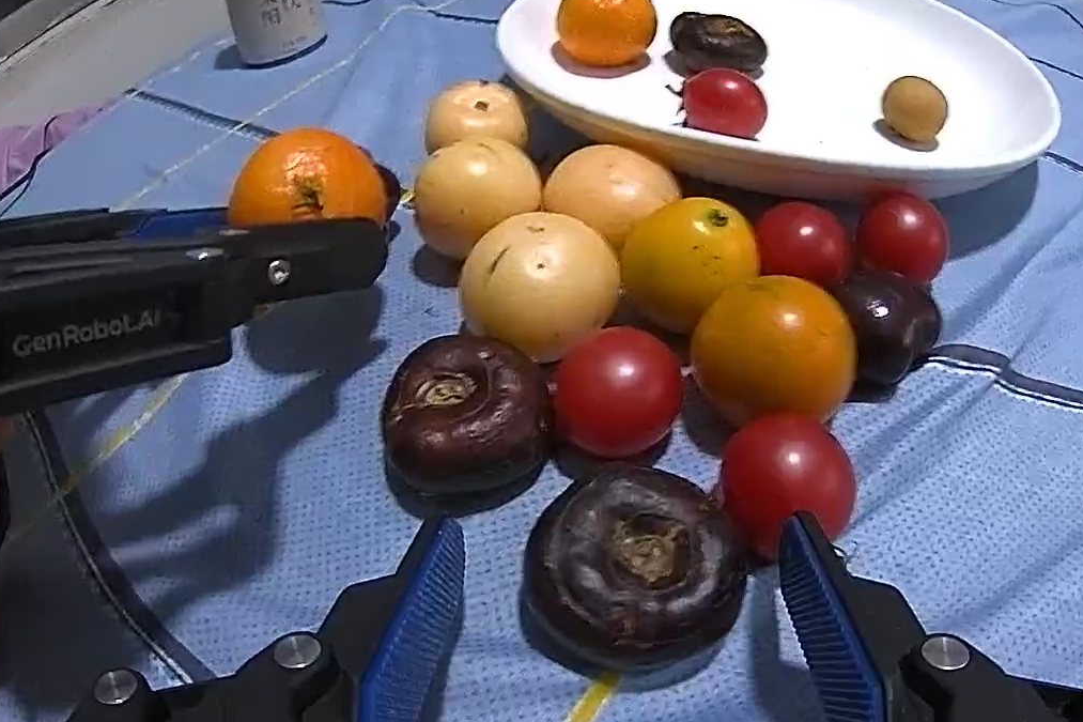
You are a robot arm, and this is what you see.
Query: Pulling the plate at (x=840, y=30) to centre it in the picture: is the trailing edge its right or left side?
Result: right
Query: If you crop this photo a little at a time from the top edge, which of the red tomato at (x=620, y=378) or the dark fruit at (x=632, y=566) gets cut off first?
Result: the red tomato
